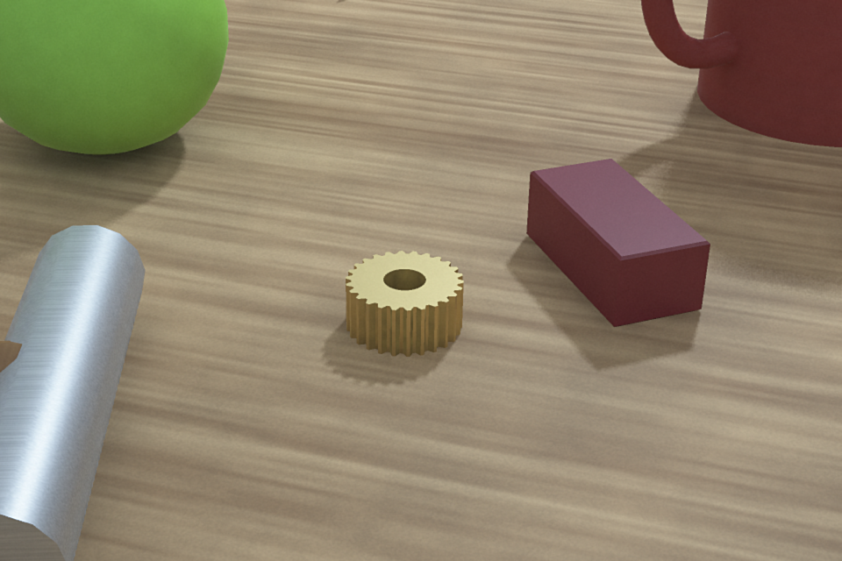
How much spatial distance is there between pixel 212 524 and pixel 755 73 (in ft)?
0.84

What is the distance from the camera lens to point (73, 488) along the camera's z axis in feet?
0.87

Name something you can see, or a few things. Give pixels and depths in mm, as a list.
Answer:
- gear (404, 303): 338 mm

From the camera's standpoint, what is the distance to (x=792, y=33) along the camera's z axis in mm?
440

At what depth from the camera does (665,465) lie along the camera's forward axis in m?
0.31

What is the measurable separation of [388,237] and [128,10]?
9.8cm

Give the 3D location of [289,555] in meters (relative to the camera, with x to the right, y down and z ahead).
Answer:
(-0.026, 0.055, 0.279)

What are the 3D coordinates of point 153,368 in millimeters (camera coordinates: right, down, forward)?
(-65, 21, 336)

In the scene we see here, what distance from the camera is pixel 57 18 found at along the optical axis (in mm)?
391

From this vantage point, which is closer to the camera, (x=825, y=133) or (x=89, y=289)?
(x=89, y=289)

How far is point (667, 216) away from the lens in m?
0.36

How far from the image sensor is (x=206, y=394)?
1.072ft

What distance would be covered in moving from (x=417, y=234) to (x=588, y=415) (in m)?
0.10

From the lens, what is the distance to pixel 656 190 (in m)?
0.42

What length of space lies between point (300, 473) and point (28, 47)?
0.545ft

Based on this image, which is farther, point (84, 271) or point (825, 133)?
point (825, 133)

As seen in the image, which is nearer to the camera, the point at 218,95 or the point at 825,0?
the point at 825,0

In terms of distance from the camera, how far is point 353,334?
0.35m
